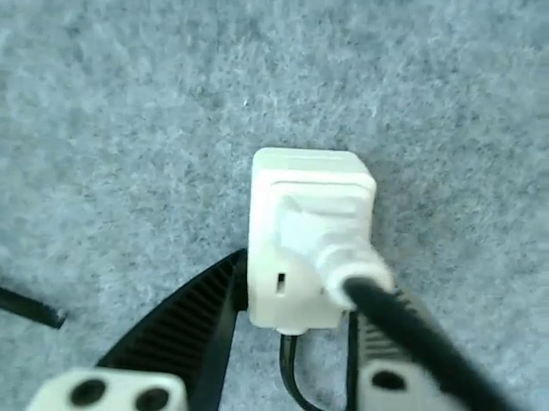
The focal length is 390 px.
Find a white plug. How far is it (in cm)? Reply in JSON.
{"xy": [313, 196], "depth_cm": 9.1}
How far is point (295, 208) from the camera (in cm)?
9.2
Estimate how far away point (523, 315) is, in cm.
15.6
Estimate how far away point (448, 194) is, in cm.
12.2
